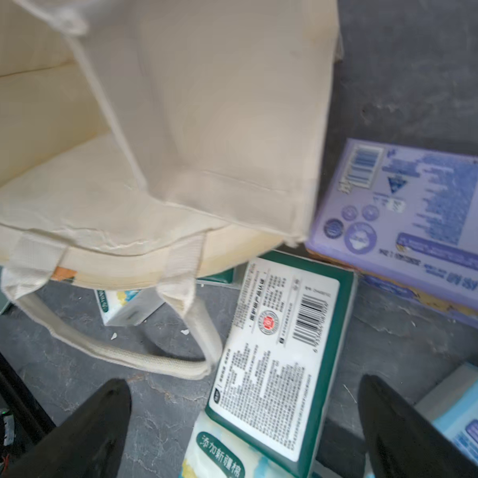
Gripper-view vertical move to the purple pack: up
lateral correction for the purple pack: right
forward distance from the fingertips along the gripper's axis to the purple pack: 10.4cm
